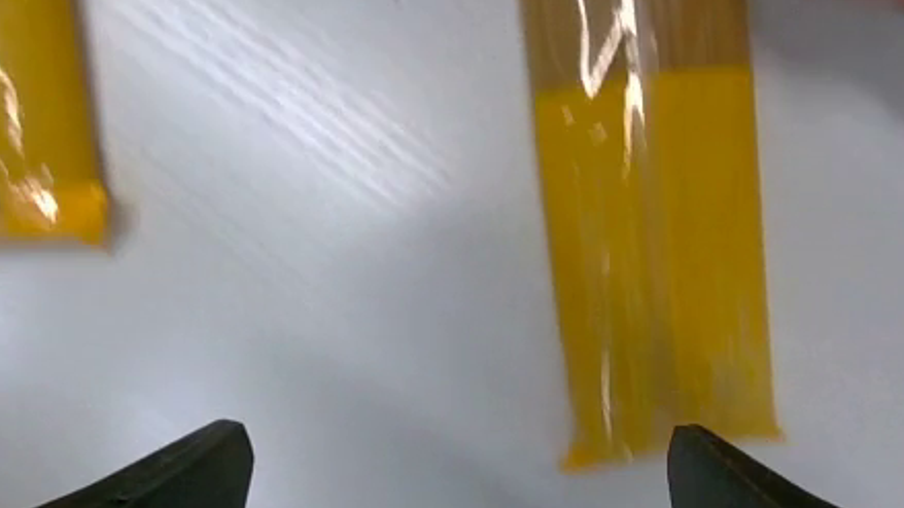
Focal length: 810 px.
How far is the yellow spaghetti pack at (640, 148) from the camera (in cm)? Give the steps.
Actual size ≈ 7.9 cm
Edge pixels: (540, 159), (755, 137)
Size in the image = sqrt((755 - 540)^2 + (159 - 137)^2) = 216 px
Distance = focal length * actual size / size in the image = 810 * 7.9 / 216 = 29.6 cm
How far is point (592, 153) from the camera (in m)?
0.292
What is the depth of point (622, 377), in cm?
30.3
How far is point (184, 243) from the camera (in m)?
0.308
